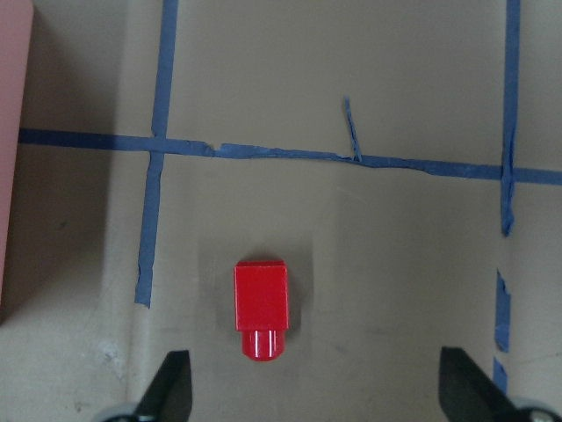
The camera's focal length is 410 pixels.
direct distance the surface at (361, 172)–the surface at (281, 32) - 11 cm
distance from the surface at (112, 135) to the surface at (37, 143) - 5 cm
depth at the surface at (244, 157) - 27 cm
